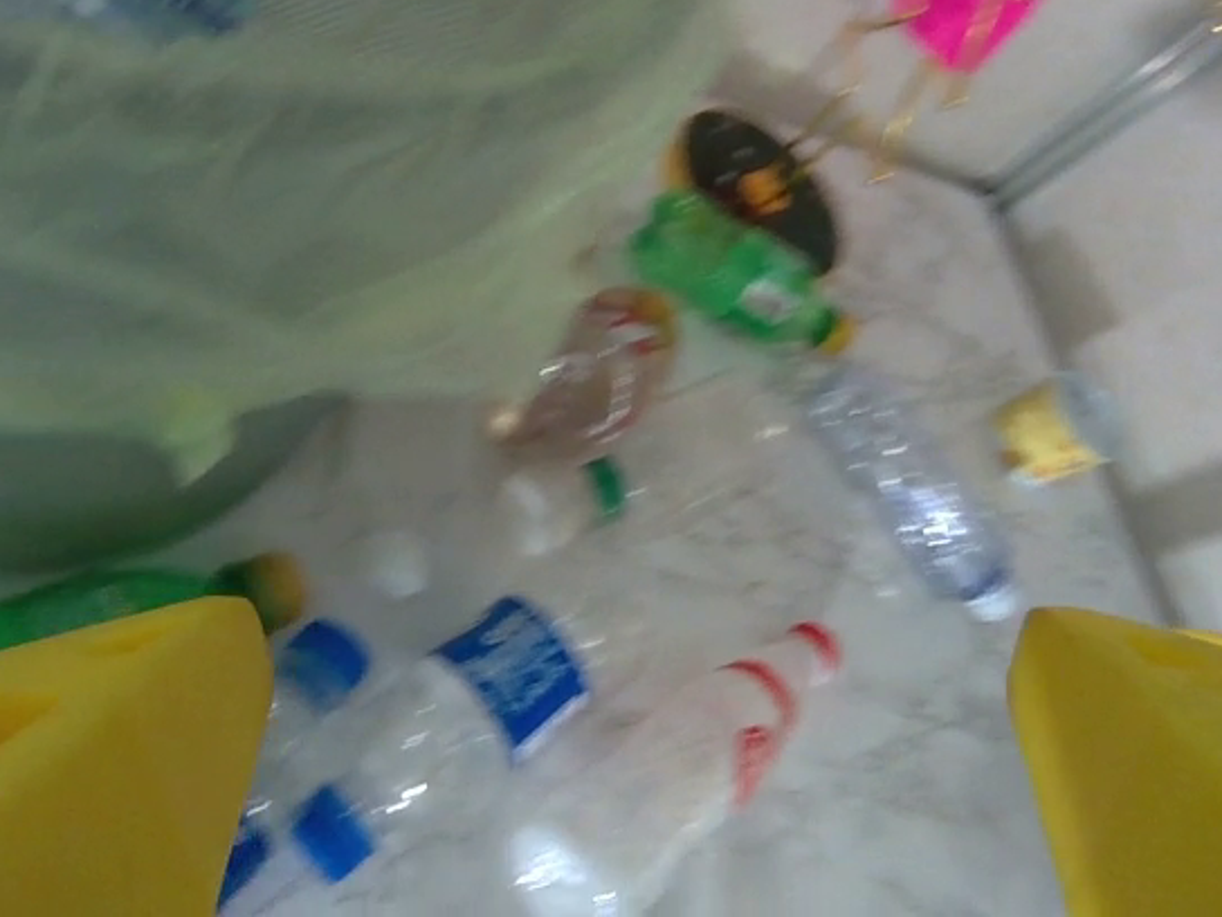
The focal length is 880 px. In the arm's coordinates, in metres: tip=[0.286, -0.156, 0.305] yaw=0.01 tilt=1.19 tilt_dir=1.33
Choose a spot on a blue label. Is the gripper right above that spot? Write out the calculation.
Blue label: pixel (511, 657)
Going straight down, the gripper lands at: (184, 859)
Gap right in the image ≈ 0.089 m
Gap up in the image ≈ 0.071 m
Image right, in the arm's axes = (cos(yaw), sin(yaw)) = (cos(0.01), sin(0.01)) = (1.000, 0.010)
Image up, in the arm's axes = (-sin(yaw), cos(yaw)) = (-0.010, 1.000)
Move = gap right · image right + gap up · image up = 0.089 · (1.000, 0.010) + 0.071 · (-0.010, 1.000) = (0.088, 0.072) m
Target = tip + move = (0.286, -0.156) + (0.088, 0.072) = (0.374, -0.084) m
Distance to move = √(0.088² + 0.072²) = 0.114 m
Lined up (within 0.02 m)? 0.114 ≥ 0.02, so no
